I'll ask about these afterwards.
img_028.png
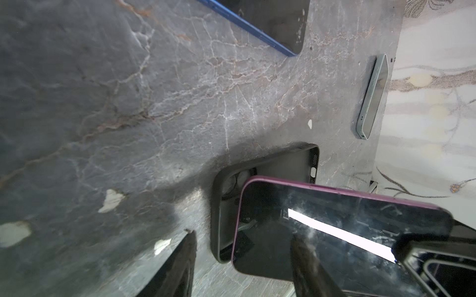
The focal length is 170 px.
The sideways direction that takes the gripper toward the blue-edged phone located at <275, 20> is right.
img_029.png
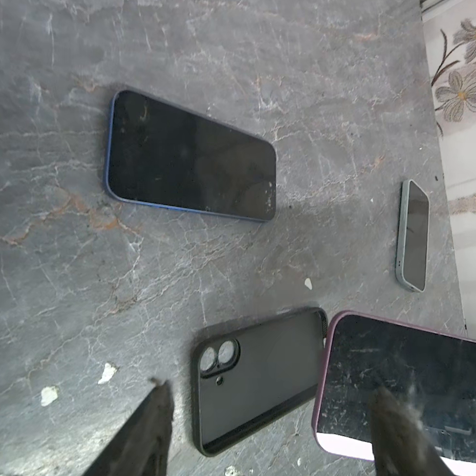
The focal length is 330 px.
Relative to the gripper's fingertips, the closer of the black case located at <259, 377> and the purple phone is the purple phone.
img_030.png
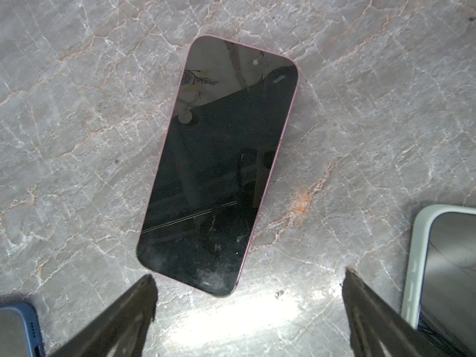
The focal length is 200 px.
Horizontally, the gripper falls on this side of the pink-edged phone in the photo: right
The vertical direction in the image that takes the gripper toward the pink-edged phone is up.
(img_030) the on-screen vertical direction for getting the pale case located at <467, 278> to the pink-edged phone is up
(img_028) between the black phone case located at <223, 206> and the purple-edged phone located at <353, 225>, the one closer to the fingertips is the black phone case.
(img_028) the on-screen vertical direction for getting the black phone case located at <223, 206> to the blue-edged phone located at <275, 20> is up
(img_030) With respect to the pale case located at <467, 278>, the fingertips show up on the left side of the frame.
